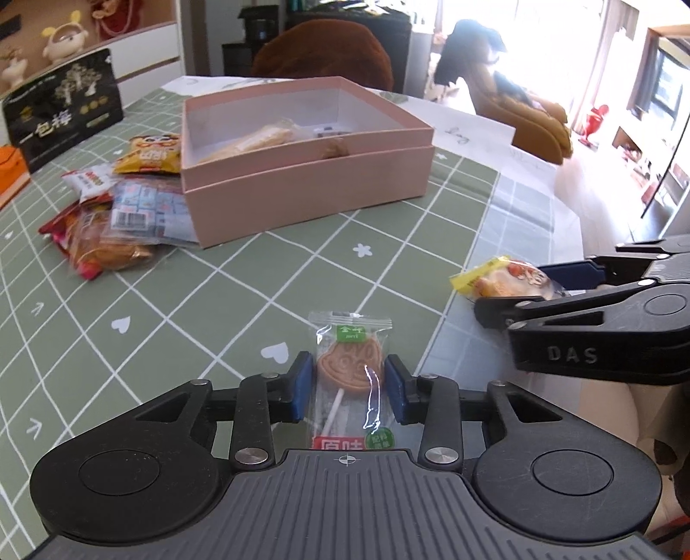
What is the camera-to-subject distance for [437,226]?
0.260 meters

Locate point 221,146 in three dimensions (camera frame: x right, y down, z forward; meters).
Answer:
(-0.146, -0.163, 0.336)

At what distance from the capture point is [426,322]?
7.74 inches

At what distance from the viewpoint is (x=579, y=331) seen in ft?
0.277

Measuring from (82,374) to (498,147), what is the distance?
51.5 centimetres

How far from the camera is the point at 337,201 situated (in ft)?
0.817

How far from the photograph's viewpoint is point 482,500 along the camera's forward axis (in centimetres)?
4.6

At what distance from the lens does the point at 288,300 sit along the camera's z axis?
0.200 metres

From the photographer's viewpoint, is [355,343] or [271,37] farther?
[271,37]

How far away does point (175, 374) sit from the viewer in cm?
16.0

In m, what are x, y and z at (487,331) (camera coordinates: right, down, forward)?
(0.092, 0.030, 0.194)

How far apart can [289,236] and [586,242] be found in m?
2.062

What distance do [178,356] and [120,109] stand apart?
0.571 meters

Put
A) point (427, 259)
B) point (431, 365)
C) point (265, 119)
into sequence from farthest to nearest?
point (265, 119)
point (427, 259)
point (431, 365)

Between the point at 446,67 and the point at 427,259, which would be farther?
the point at 446,67

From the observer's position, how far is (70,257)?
0.649 ft

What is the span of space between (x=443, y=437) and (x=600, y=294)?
9.3 cm

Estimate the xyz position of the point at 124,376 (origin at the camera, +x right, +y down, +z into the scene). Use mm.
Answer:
(-131, 55, 153)

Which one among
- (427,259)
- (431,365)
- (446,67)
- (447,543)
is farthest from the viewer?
(446,67)

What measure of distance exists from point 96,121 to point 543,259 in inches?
28.06

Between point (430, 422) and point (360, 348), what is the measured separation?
82 mm

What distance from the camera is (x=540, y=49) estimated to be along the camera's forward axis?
2691mm

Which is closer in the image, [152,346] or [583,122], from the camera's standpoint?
[152,346]
